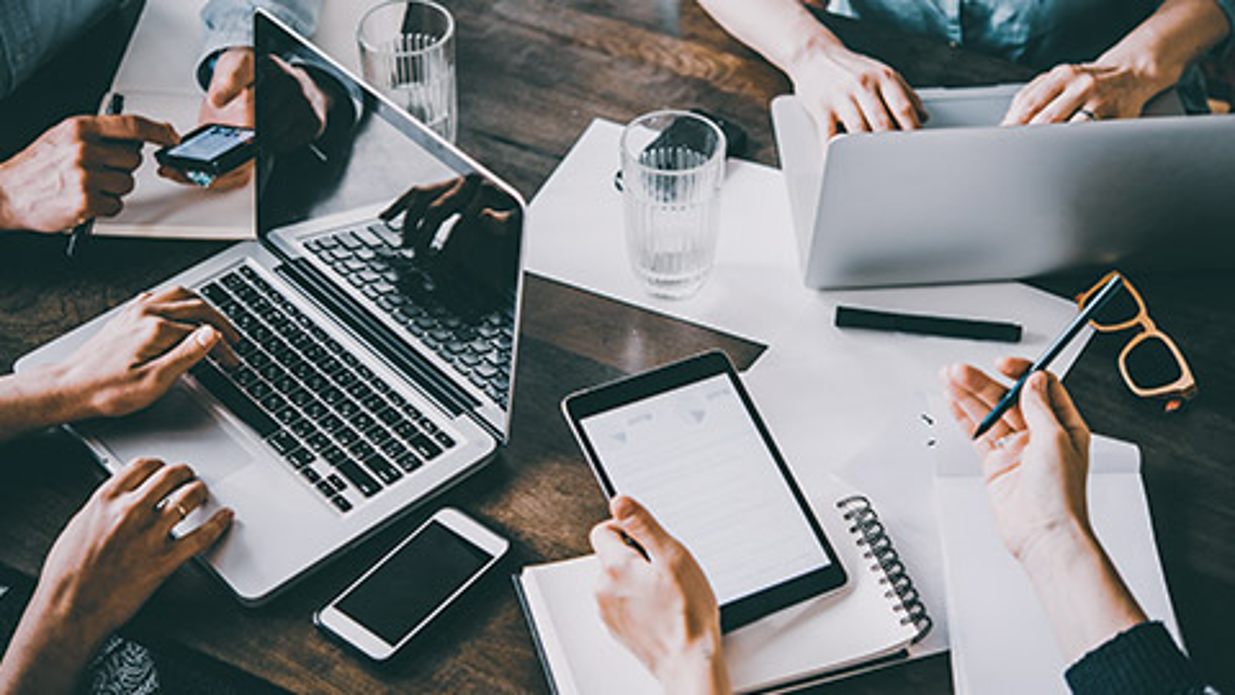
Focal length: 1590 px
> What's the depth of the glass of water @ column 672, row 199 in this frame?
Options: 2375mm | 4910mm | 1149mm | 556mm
1149mm
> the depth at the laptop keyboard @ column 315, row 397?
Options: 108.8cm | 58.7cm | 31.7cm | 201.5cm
108.8cm
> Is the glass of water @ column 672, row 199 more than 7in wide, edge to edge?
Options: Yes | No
No
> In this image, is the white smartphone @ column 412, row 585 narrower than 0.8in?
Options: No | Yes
No
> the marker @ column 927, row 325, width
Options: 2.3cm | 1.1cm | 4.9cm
1.1cm
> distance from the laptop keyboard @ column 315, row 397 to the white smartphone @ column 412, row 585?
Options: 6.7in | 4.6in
6.7in
